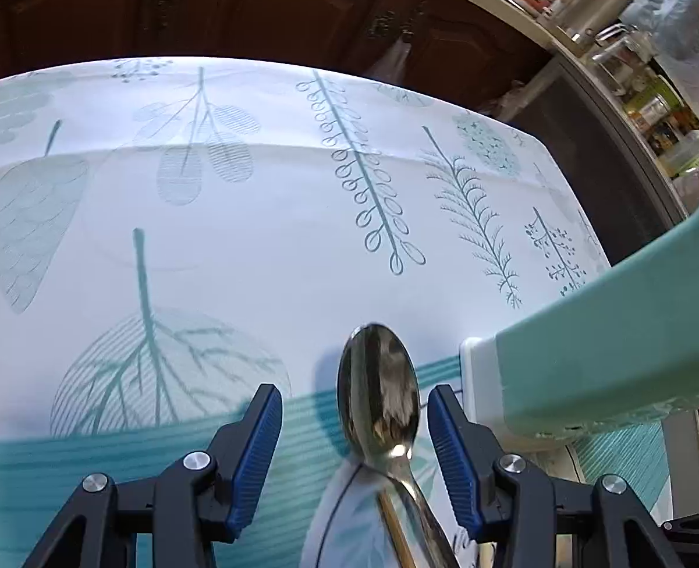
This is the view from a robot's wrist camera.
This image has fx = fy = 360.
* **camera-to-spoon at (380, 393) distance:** 11.6 cm
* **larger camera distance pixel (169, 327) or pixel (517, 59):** pixel (517, 59)
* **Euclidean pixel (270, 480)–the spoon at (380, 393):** 5.0 cm
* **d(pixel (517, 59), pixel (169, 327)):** 88.6 cm
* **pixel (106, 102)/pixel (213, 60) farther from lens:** pixel (213, 60)
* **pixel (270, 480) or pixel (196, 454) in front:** pixel (196, 454)
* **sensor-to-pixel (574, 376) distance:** 10.9 cm
